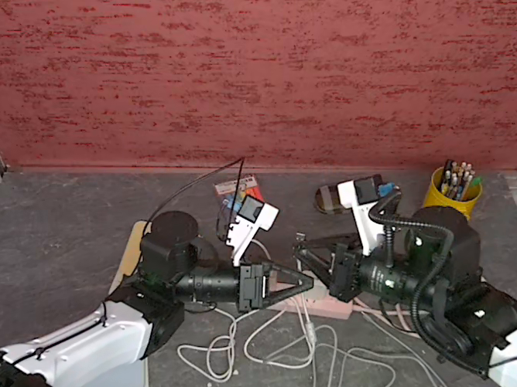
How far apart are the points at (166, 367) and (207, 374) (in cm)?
7.3
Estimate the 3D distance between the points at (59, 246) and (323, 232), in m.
0.53
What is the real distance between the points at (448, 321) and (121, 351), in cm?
34.8
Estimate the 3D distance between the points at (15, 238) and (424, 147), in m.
0.88
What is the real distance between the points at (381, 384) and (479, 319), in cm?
39.6
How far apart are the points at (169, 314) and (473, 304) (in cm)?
34.2
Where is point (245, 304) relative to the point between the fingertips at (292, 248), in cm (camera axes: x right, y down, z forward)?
-6.3, 6.8, -4.3
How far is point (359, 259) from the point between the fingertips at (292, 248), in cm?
10.4
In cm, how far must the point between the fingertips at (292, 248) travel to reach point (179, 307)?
16.8
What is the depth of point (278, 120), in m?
1.16
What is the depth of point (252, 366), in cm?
94.2
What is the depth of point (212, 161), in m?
1.26
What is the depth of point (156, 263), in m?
0.66
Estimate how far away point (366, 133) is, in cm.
118.3
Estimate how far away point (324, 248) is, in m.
0.69
